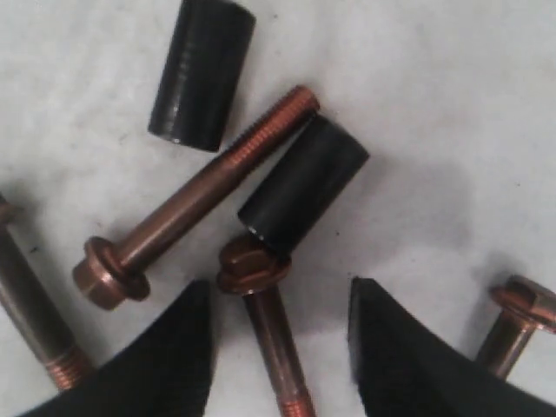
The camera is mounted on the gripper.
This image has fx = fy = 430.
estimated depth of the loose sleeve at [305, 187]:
0.107 meters
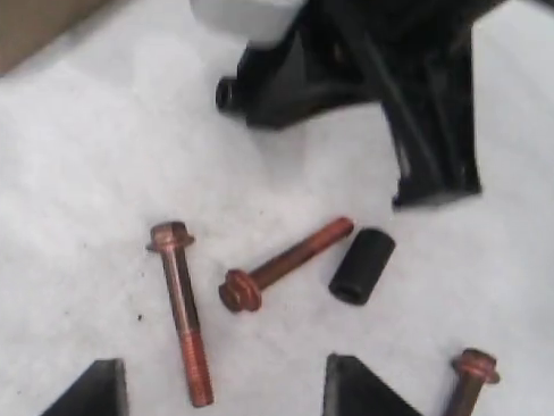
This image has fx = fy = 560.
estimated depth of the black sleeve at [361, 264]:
0.228 meters
